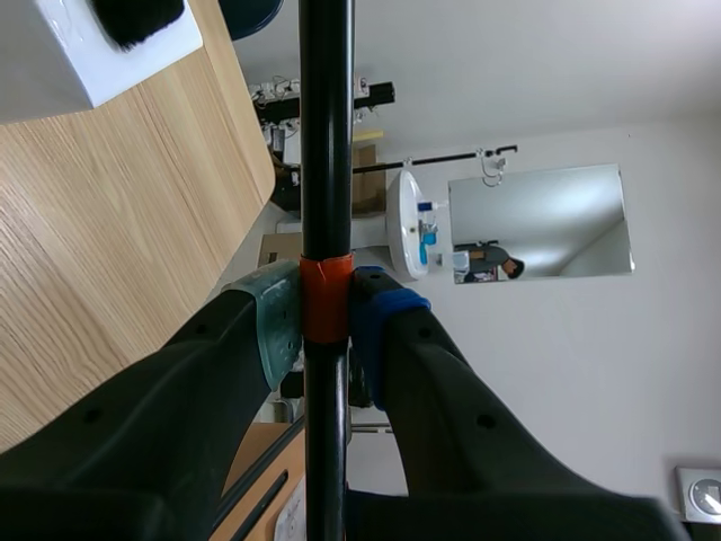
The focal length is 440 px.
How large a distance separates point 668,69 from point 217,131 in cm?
206.4

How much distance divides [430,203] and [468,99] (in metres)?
0.607

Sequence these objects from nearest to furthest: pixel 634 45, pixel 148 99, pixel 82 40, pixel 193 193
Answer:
pixel 82 40
pixel 148 99
pixel 193 193
pixel 634 45

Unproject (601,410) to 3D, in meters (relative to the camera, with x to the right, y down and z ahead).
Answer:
(1.188, 0.727, 2.222)

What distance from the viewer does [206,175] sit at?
0.509 m

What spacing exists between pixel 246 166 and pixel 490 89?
173.3cm

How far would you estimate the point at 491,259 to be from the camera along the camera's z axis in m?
2.461

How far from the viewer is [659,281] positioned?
2.235 metres

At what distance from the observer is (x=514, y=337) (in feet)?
7.783

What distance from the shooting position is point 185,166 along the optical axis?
47.1 centimetres

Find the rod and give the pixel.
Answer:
(325,169)

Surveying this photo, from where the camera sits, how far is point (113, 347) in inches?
14.20

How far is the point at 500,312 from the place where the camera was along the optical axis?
240.9 centimetres

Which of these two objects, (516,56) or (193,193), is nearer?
(193,193)

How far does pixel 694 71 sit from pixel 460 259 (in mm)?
1323

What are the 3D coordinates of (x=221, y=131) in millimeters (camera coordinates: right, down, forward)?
(-182, -170, 546)

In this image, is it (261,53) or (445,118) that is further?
(445,118)

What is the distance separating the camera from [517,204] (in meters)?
2.460
